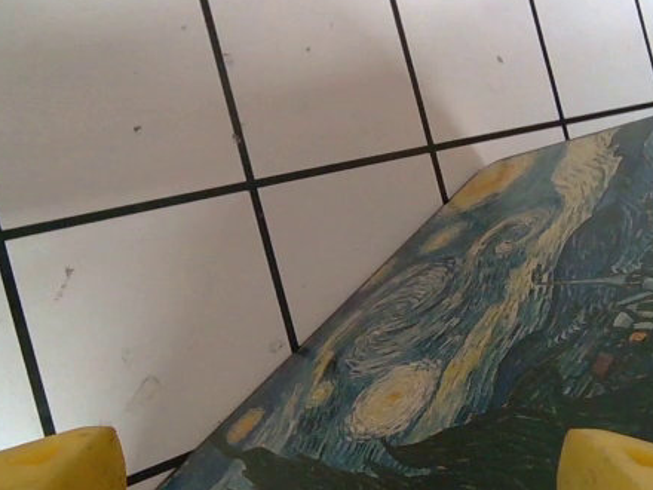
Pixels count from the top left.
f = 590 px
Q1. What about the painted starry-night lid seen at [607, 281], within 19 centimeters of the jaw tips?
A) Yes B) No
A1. A

